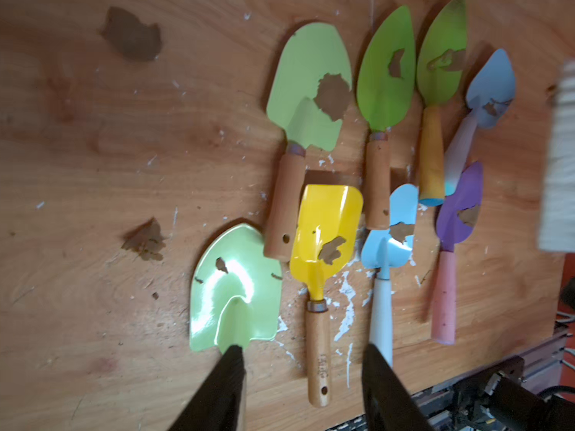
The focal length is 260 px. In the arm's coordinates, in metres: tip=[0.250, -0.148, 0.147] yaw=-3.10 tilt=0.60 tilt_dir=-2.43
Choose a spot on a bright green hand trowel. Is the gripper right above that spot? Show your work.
Bright green hand trowel: at (237, 280)
Going straight down, the gripper lands at: (224, 264)
Gap right in the image ≈ 0.010 m
Gap up in the image ≈ -0.014 m
Image right, in the arm's axes = (cos(yaw), sin(yaw)) = (cos(-3.10), sin(-3.10)) = (-0.999, -0.042)
Image up, in the arm's axes = (-sin(yaw), cos(yaw)) = (0.042, -0.999)
Move = gap right × image right + gap up × image up = 0.010 × (-0.999, -0.042) + (-0.014) × (0.042, -0.999) = (-0.011, 0.014) m
Goal = tip + move = (0.250, -0.148) + (-0.011, 0.014) = (0.239, -0.134) m
Distance to move = √((-0.011)² + 0.014²) = 0.018 m
Lined up (within 0.02 m)? 0.018 < 0.02, so yes
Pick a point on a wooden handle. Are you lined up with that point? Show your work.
Wooden handle: at (377, 148)
Going straight down, the gripper lands at: (224, 264)
Gap right in the image ≈ 0.143 m
Gap up in the image ≈ 0.091 m
Image right, in the arm's axes = (cos(yaw), sin(yaw)) = (cos(-3.10), sin(-3.10)) = (-0.999, -0.042)
Image up, in the arm's axes = (-sin(yaw), cos(yaw)) = (0.042, -0.999)
Move = gap right × image right + gap up × image up = 0.143 × (-0.999, -0.042) + 0.091 × (0.042, -0.999) = (-0.139, -0.097) m
Goal = tip + move = (0.250, -0.148) + (-0.139, -0.097) = (0.111, -0.245) m
Distance to move = √((-0.139)² + (-0.097)²) = 0.169 m
Lined up (within 0.02 m)? 0.169 ≥ 0.02, so no
